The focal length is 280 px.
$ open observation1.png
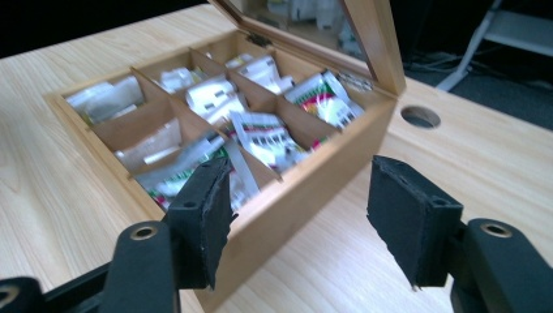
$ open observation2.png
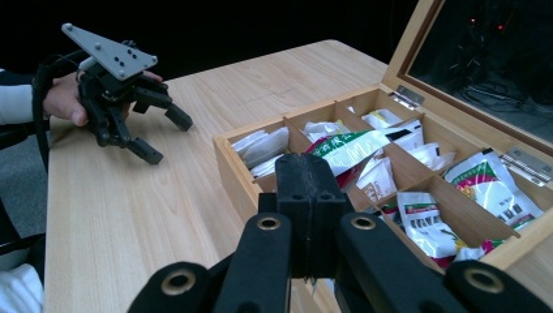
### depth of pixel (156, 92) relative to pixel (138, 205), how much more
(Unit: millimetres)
69 millimetres.

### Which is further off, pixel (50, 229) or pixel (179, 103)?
Pixel (179, 103).

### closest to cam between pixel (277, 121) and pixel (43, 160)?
Pixel (277, 121).

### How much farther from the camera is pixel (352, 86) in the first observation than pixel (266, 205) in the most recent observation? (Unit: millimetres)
188 millimetres.

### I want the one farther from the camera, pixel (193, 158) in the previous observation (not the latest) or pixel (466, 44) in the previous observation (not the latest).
Pixel (466, 44) in the previous observation (not the latest).

